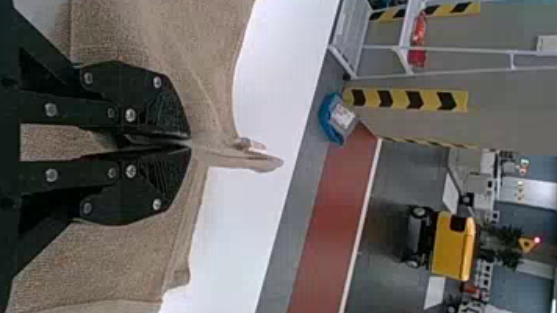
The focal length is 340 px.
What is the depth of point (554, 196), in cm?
1120.4
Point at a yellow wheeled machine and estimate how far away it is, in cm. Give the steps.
Location: (440, 235)
Edges: (431, 271), (444, 211)
Span in the image = sqrt((444 - 431)^2 + (271 - 211)^2) = 61 px
Actual span: about 70.7 cm
Depth = focal length * actual span / span in the image = 340 * 70.7 / 61 = 394.1 cm
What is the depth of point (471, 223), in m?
3.95
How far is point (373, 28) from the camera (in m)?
2.40
